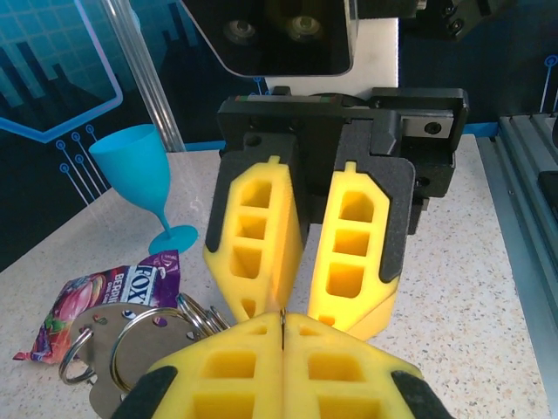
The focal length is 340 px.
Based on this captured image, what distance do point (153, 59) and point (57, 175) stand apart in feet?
1.122

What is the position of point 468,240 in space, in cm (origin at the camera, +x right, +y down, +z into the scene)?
(21.2, 3.5, 37.6)

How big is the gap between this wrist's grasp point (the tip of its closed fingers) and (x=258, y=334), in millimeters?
15

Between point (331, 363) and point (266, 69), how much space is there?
85 millimetres

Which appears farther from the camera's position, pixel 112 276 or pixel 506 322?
pixel 112 276

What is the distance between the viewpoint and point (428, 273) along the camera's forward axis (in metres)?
0.351

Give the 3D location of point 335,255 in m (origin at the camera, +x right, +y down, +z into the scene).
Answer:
(0.017, 0.014, 0.104)

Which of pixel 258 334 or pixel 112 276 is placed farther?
pixel 112 276

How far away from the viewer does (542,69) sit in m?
0.547

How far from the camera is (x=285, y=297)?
128mm

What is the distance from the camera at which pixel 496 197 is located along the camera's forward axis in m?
0.433

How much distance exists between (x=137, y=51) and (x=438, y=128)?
797mm

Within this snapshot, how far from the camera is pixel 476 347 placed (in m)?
0.276

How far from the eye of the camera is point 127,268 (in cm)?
41.0

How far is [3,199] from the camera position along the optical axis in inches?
21.41

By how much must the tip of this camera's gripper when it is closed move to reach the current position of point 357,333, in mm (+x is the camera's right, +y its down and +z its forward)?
(23, 3, 9)

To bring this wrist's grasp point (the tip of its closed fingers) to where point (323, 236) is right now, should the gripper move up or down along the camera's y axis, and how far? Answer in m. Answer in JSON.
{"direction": "up", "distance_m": 0.026}

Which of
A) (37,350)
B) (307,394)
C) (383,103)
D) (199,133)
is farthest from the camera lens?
(199,133)

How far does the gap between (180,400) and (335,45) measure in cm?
9.0

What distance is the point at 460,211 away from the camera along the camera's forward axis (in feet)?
1.376

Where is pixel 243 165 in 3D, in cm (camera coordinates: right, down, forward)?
(-1.3, -1.6, 12.3)

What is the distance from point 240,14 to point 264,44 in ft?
0.035

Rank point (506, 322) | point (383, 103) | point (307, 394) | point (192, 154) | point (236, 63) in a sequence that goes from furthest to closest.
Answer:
point (192, 154), point (506, 322), point (383, 103), point (236, 63), point (307, 394)

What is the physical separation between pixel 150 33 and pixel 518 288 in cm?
80.5

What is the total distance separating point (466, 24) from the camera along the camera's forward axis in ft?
0.553

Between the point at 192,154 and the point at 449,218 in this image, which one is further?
the point at 192,154

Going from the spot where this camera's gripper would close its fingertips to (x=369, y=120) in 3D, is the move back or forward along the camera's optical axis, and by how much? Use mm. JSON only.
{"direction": "forward", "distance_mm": 26}
